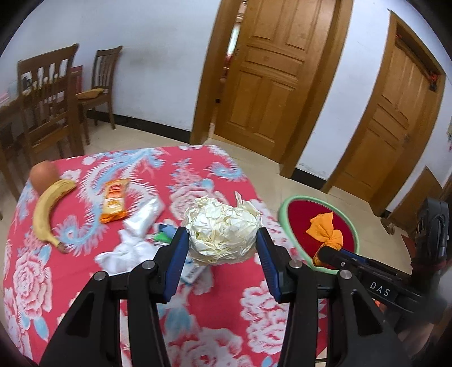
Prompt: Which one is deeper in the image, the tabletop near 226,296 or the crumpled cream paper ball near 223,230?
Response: the tabletop

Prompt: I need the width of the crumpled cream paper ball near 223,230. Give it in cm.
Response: ~5.4 cm

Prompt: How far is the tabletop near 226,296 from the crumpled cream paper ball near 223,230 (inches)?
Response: ~5.7 in

